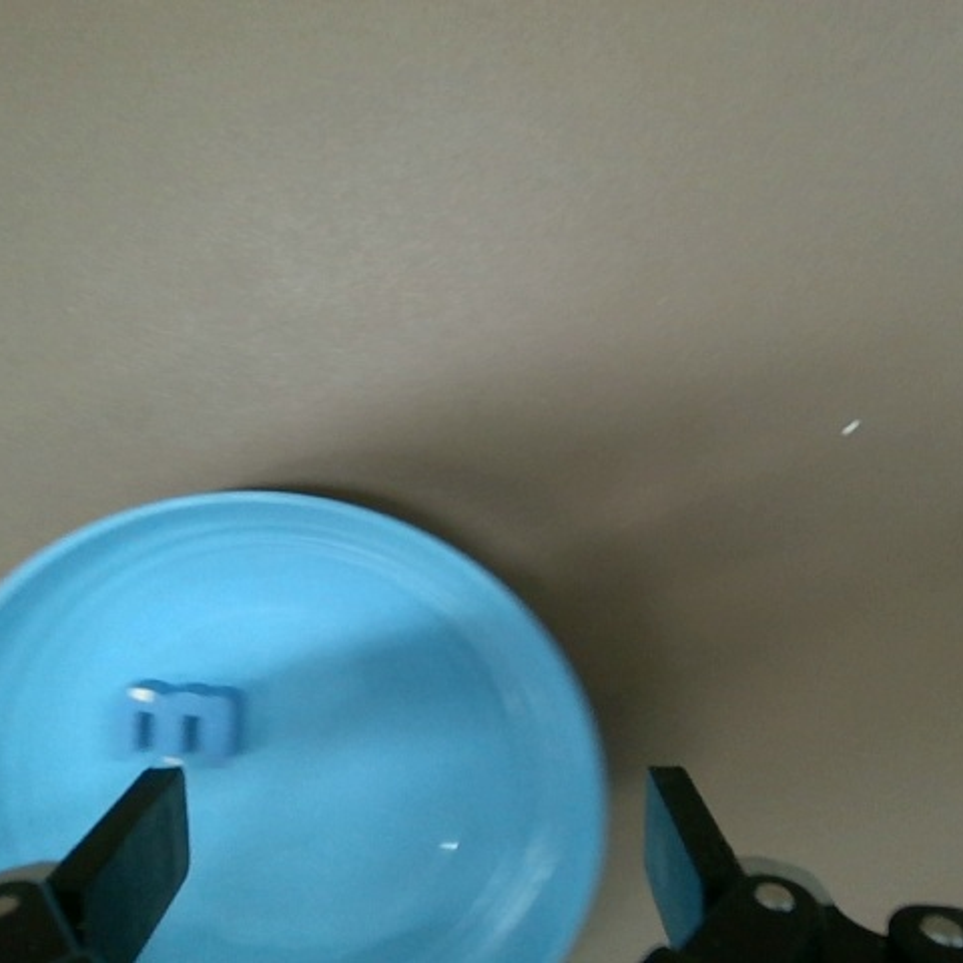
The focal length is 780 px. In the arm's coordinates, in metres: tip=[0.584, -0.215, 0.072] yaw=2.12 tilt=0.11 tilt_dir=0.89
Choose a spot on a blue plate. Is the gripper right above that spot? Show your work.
Blue plate: at (378, 731)
Where the gripper would land: (424, 654)
Offset right in the picture ≈ -0.014 m
Offset up in the picture ≈ -0.025 m
Picture right, in the arm's axes = (cos(yaw), sin(yaw)) = (cos(2.12), sin(2.12)) = (-0.522, 0.853)
Picture up, in the arm's axes = (-sin(yaw), cos(yaw)) = (-0.853, -0.522)
Move = offset right × picture right + offset up × picture up = -0.014 × (-0.522, 0.853) + (-0.025) × (-0.853, -0.522) = (0.029, 0.001) m
New position = tip + move = (0.584, -0.215) + (0.029, 0.001) = (0.613, -0.214) m
Distance to move = √(0.029² + 0.001²) = 0.029 m
Lined up (within 0.02 m)? 0.029 ≥ 0.02, so no
